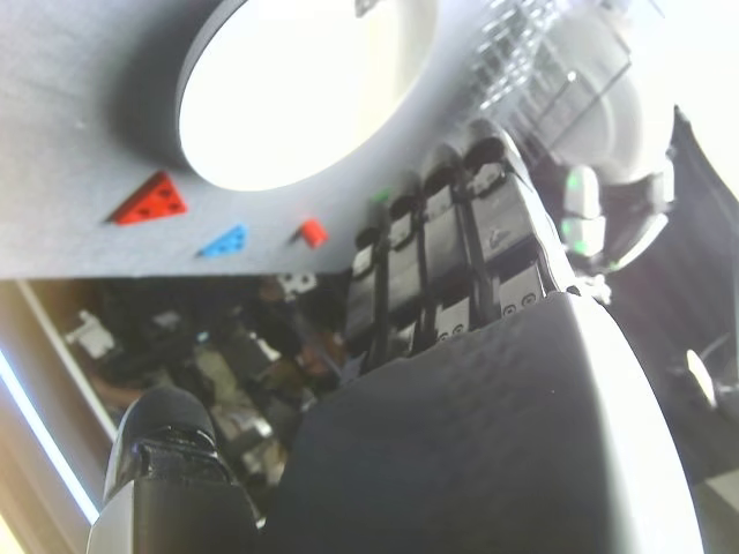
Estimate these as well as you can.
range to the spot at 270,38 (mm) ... 216
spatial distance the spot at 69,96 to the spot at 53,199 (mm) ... 75
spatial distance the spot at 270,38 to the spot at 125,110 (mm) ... 89
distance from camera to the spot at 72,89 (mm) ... 171
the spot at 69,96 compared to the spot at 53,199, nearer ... spot at 69,96
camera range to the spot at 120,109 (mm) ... 196
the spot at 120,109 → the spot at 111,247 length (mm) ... 138
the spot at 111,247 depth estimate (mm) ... 293
